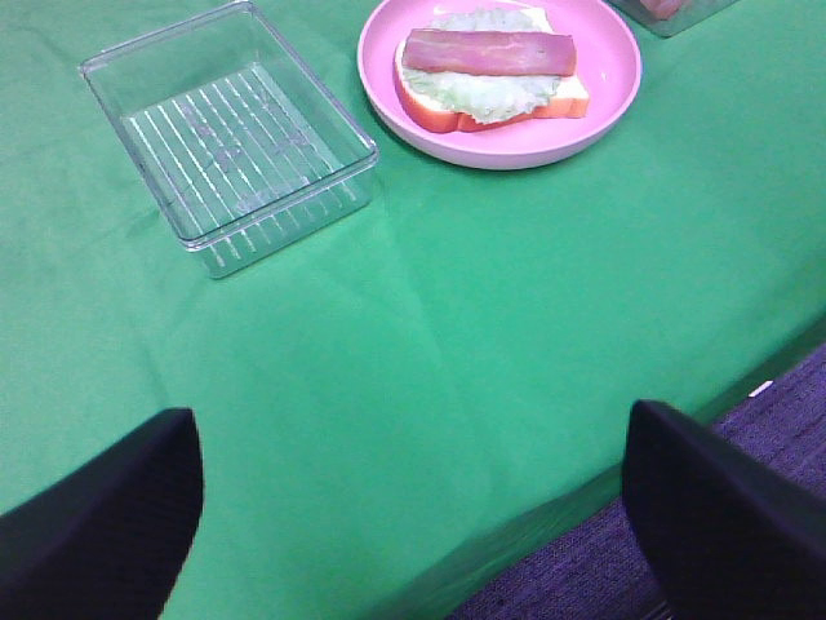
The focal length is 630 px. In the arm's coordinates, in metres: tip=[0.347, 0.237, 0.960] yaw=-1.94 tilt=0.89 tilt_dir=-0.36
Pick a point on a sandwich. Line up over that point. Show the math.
Sandwich: pixel (480, 70)
Where the gripper would land: (399, 577)
Gap right in the image ≈ 0.054 m
Gap up in the image ≈ 0.337 m
Image right, in the arm's axes = (cos(yaw), sin(yaw)) = (cos(-1.94), sin(-1.94)) = (-0.361, -0.933)
Image up, in the arm's axes = (-sin(yaw), cos(yaw)) = (0.933, -0.361)
Move = gap right * image right + gap up * image up = 0.054 * (-0.361, -0.933) + 0.337 * (0.933, -0.361) = (0.295, -0.172) m
Goal = tip + move = (0.347, 0.237) + (0.295, -0.172) = (0.642, 0.065) m
Distance to move = sqrt(0.295^2 + (-0.172)^2) = 0.341 m
Lined up to begin with (within 0.02 m)? 0.341 >= 0.02, so no
